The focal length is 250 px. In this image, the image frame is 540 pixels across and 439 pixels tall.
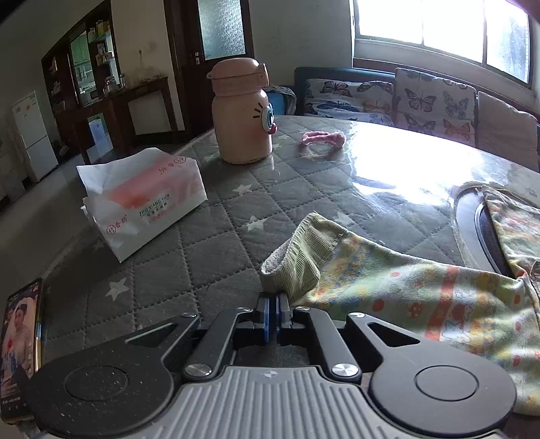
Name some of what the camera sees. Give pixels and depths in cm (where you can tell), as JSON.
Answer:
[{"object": "pink bottle", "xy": [241, 111], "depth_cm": 30.3}, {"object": "pink hair band", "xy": [322, 139]}, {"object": "tissue pack", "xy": [145, 196], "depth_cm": 21.6}, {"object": "phone", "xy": [20, 344]}]

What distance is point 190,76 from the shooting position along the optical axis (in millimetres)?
2110

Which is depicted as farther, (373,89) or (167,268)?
(373,89)

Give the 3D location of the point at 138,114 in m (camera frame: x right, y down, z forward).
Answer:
(-1.517, -1.397, 2.311)

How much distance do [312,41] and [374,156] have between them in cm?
174.0

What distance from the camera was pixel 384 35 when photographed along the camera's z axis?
5.505 ft

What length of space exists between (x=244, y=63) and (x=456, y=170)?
0.36m

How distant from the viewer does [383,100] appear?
1.38m

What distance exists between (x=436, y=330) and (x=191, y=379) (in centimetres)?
16.5

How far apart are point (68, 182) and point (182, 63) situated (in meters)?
2.06

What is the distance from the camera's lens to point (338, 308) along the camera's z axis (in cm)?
16.0

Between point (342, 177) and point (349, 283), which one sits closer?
point (349, 283)

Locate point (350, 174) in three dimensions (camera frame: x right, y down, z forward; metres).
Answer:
(0.103, -0.082, 0.312)

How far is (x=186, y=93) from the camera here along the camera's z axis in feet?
7.04

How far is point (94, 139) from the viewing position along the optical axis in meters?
3.24

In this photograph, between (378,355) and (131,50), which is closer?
(378,355)

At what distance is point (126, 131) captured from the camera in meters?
2.36

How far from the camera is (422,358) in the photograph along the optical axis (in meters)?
0.06
